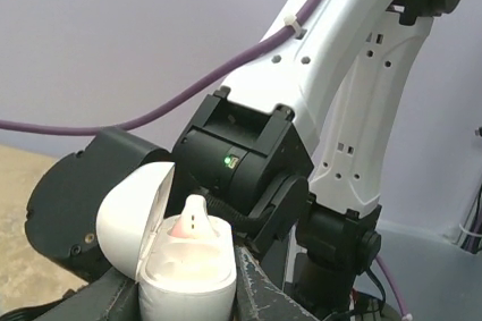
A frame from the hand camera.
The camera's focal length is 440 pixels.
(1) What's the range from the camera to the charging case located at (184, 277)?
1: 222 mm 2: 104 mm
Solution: 2
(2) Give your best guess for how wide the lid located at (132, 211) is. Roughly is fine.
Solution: 16 mm
